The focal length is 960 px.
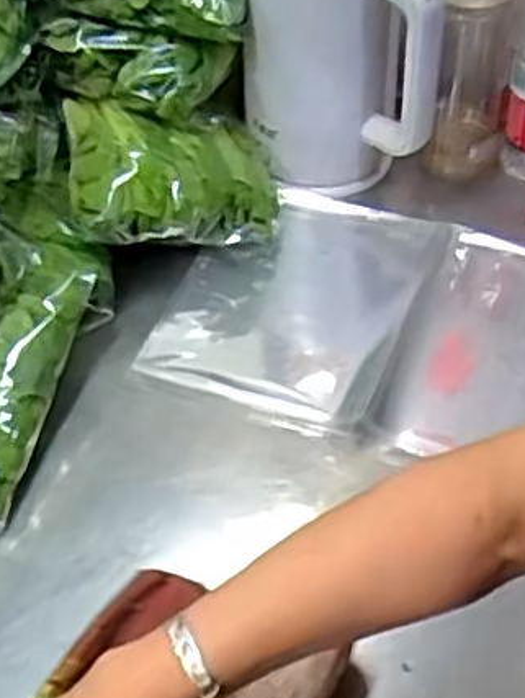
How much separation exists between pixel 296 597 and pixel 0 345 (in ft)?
1.12

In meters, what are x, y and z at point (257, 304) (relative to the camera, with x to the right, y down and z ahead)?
(-0.004, -0.040, 0.857)

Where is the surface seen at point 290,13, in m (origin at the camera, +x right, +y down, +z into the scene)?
(0.023, -0.273, 0.765)

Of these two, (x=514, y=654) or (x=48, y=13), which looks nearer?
(x=514, y=654)

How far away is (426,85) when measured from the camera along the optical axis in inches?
30.62

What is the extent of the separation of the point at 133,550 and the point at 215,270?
0.912 ft

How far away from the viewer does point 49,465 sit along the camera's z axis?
719mm

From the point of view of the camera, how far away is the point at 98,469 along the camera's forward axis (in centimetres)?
71.5

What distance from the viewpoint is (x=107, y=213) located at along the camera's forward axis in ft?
2.50

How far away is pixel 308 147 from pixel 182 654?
1.759ft

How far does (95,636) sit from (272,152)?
0.46 meters

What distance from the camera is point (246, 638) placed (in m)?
0.45

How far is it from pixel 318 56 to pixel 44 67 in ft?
0.76

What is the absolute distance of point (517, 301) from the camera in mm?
798

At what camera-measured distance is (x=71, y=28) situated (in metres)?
0.79

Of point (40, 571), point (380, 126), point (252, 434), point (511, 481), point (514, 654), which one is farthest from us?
point (380, 126)

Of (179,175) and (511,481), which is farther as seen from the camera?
(179,175)

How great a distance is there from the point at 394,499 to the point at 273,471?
0.848ft

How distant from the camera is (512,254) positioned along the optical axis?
0.82m

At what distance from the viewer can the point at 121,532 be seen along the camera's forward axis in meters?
0.68

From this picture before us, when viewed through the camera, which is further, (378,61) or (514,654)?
(378,61)

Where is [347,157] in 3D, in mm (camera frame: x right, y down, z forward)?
(78, -176, 871)

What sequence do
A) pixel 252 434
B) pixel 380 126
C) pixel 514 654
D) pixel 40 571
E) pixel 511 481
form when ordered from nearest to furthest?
pixel 511 481, pixel 514 654, pixel 40 571, pixel 252 434, pixel 380 126
